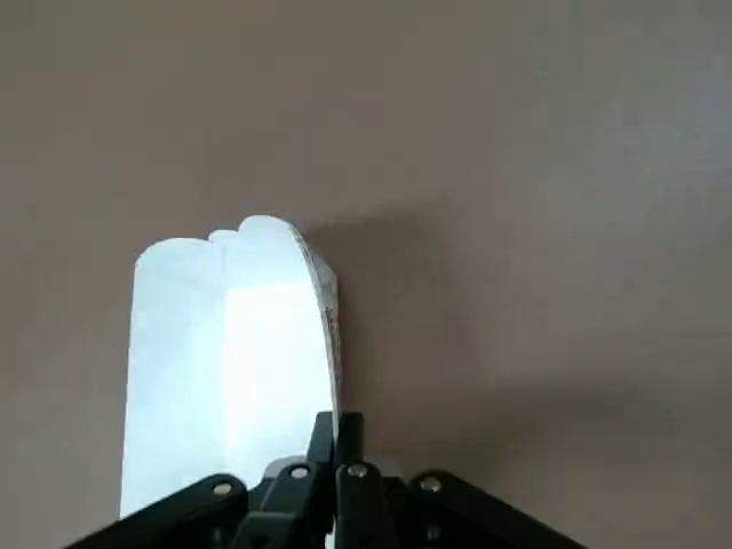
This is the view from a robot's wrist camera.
Input: depth check: the point at (87, 373) beyond the point at (318, 221)?
Output: yes
Input: What's the camera's distance to the point at (143, 319) in centimetres? Leave out the unit.
Output: 18.9
Input: Which is closer: the point at (275, 491), the point at (670, 60)?
Output: point at (275, 491)
Input: Let me check the distance from the point at (87, 373) to the point at (275, 491). Use centimetres. Leave out the unit.
Output: 22.5
